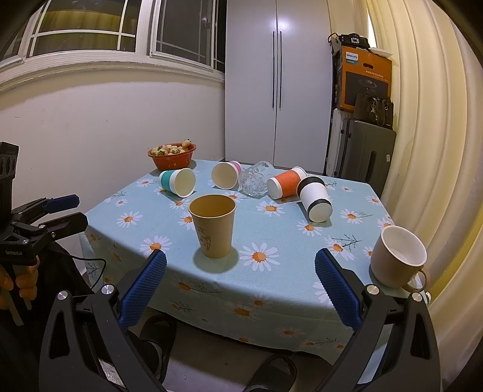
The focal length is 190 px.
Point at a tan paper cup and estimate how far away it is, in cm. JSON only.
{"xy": [212, 226], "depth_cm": 25.3}
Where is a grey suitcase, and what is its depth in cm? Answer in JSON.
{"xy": [366, 153], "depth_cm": 100.5}
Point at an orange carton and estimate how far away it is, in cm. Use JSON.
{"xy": [365, 78], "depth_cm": 91.6}
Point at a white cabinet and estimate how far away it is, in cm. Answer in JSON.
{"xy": [277, 84], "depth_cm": 142.1}
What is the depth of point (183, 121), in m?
1.18
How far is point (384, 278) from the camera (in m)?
0.20
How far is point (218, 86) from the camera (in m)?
1.50
